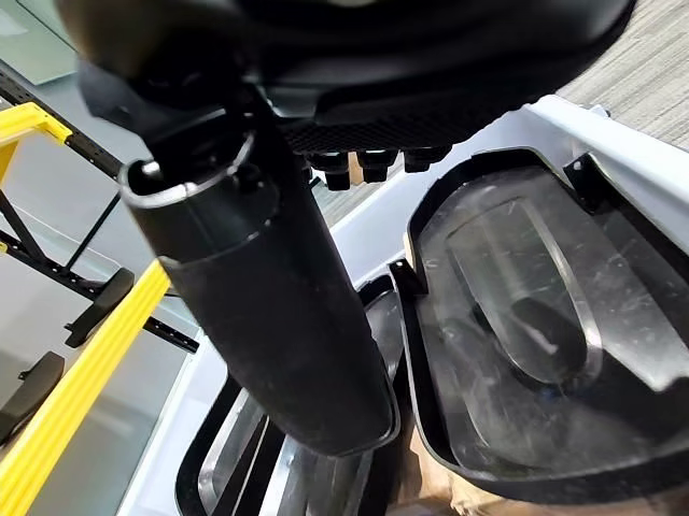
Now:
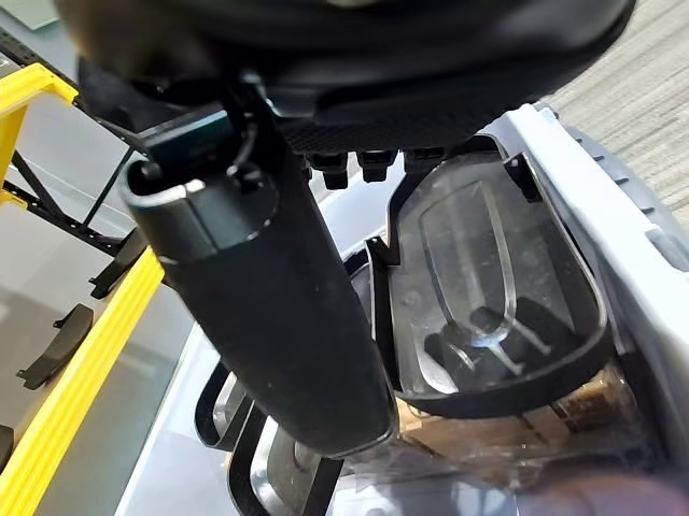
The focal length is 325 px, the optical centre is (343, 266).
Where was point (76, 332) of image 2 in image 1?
[43, 384]
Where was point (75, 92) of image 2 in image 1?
[68, 132]
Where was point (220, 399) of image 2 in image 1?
[207, 463]
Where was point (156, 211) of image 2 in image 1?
on the gripper
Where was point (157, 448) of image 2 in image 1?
out of view
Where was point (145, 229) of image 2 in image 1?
on the gripper
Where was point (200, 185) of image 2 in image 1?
moved
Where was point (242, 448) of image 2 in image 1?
out of view
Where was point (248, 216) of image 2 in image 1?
on the gripper
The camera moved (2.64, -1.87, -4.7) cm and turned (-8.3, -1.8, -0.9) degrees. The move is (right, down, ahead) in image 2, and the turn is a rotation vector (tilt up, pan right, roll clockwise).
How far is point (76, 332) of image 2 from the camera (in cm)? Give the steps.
Same point in image 1: (43, 384)
Lens distortion: small
Without the rotation = (43, 384) rotated by (8.3, 1.8, 0.9) degrees = (71, 326)
Disparity in y = 326 − 332 = -6 px, too small to triangulate
Depth ≈ 64.3 cm
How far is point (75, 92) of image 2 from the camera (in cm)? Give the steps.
Same point in image 1: (68, 132)
Lens distortion: small
Without the rotation = (68, 132) rotated by (8.3, 1.8, 0.9) degrees = (68, 73)
Disparity in y = 73 − 92 = -19 px
Pixels from centre = 73 − 266 = -193 px
Depth = (focal length × move down − pixels from centre × move ahead) / disparity = (325 × (-1.87) − (-193) × (-4.7)) / (-19) = (-607.75 − 907.1) / (-19) = -1514.85 / (-19) = 79.7 cm
